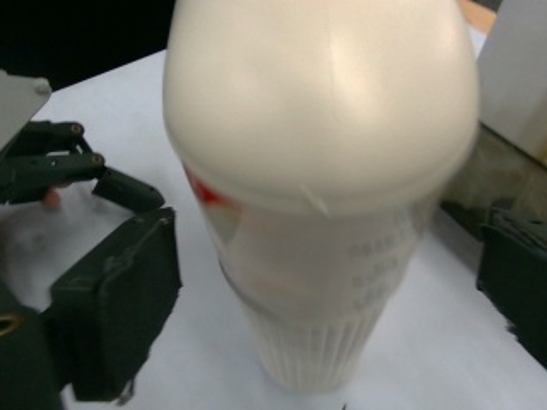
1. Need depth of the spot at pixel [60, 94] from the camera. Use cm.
34.5 cm
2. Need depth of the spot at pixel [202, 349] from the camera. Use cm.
20.5 cm
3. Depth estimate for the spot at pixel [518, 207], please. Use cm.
18.4 cm
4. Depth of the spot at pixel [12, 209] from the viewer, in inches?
10.7 in
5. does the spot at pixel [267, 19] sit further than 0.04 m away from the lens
Yes
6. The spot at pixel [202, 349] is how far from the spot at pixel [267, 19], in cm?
18.1 cm
